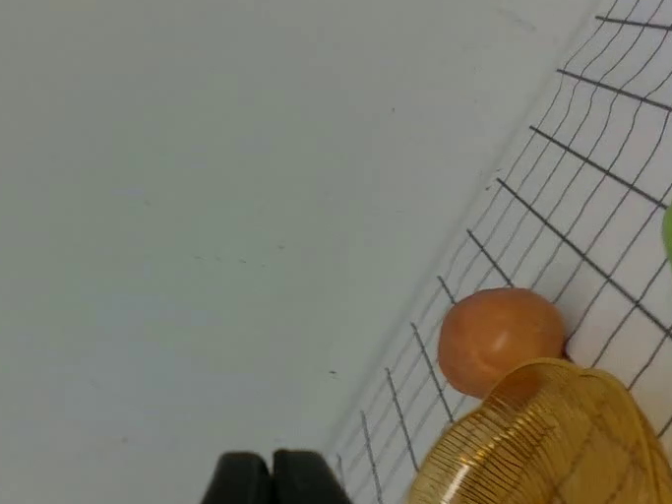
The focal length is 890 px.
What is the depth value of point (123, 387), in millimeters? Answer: 797 millimeters
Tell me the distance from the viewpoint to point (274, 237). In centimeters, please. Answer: 77.9 centimeters
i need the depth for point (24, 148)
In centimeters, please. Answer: 72.0 centimeters
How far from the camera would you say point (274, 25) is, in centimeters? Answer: 72.3 centimeters
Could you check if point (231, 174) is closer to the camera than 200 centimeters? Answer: yes
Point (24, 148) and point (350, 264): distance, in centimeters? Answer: 29.8 centimeters
